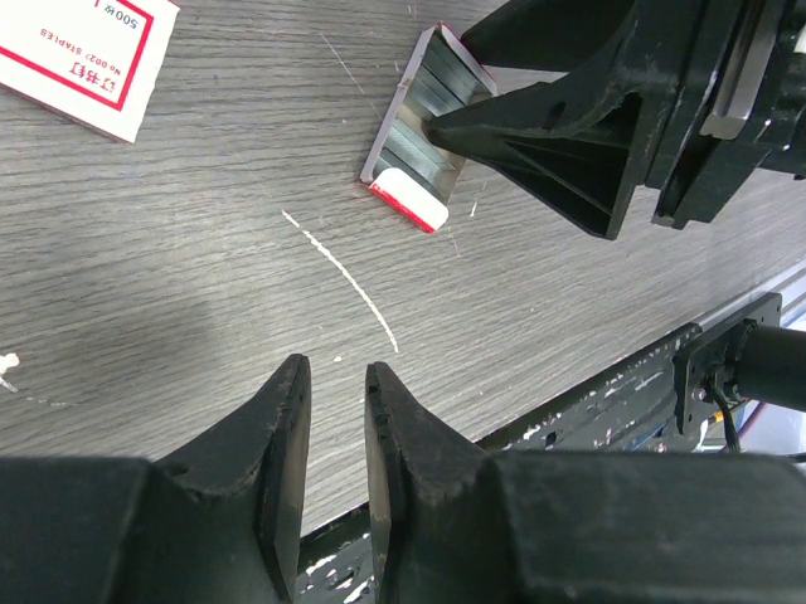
Prompt: Do we move right or left to line up with the white-and-red packet @ <73, 50>?
Response: Left.

Prompt: Along the approach direction, how far must the gripper still advance to reach the white-and-red packet @ <73, 50>?
Response: 4.9 cm.

